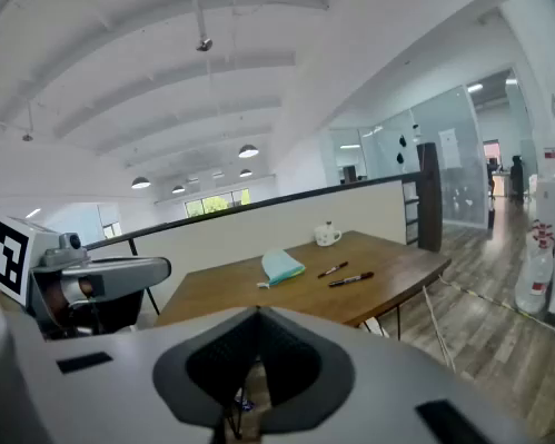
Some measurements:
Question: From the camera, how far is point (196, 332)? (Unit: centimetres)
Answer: 6.5 centimetres

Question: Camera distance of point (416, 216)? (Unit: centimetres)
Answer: 131.7 centimetres

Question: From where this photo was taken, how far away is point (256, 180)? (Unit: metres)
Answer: 5.333 metres

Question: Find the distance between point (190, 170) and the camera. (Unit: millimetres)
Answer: 4686 millimetres

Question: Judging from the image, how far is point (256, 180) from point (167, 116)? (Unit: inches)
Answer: 124.2 inches

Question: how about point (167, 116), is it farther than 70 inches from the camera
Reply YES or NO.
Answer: YES

